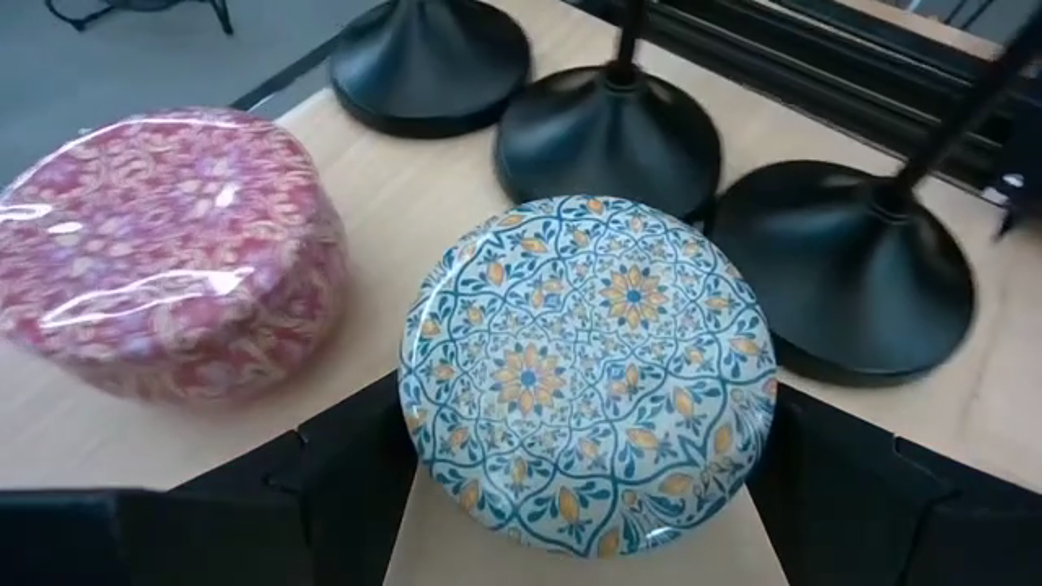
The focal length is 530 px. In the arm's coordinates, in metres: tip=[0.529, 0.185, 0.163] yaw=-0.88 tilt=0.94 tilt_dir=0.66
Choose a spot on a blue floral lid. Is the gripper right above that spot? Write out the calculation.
Blue floral lid: at (595, 367)
Where the gripper would land: (574, 390)
Offset right in the picture ≈ -0.001 m
Offset up in the picture ≈ -0.007 m, ignoring height (the point only appears above the landing spot because of the viewpoint)
Picture right, in the arm's axes = (cos(yaw), sin(yaw)) = (cos(-0.88), sin(-0.88)) = (0.637, -0.771)
Picture up, in the arm's axes = (-sin(yaw), cos(yaw)) = (0.771, 0.637)
Move = offset right × picture right + offset up × picture up = -0.001 × (0.637, -0.771) + (-0.007) × (0.771, 0.637) = (-0.006, -0.004) m
Goal = tip + move = (0.529, 0.185) + (-0.006, -0.004) = (0.523, 0.181) m
Distance to move = √((-0.006)² + (-0.004)²) = 0.007 m
Lined up (within 0.02 m)? 0.007 < 0.02, so yes
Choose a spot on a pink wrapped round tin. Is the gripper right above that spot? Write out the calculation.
Pink wrapped round tin: at (163, 244)
Where the gripper would land: (574, 390)
Offset right in the picture ≈ -0.080 m
Offset up in the picture ≈ 0.018 m
Picture right, in the arm's axes = (cos(yaw), sin(yaw)) = (cos(-0.88), sin(-0.88)) = (0.637, -0.771)
Picture up, in the arm's axes = (-sin(yaw), cos(yaw)) = (0.771, 0.637)
Move = offset right × picture right + offset up × picture up = -0.080 × (0.637, -0.771) + 0.018 × (0.771, 0.637) = (-0.037, 0.073) m
Goal = tip + move = (0.529, 0.185) + (-0.037, 0.073) = (0.492, 0.258) m
Distance to move = √((-0.037)² + 0.073²) = 0.082 m
Lined up (within 0.02 m)? 0.082 ≥ 0.02, so no
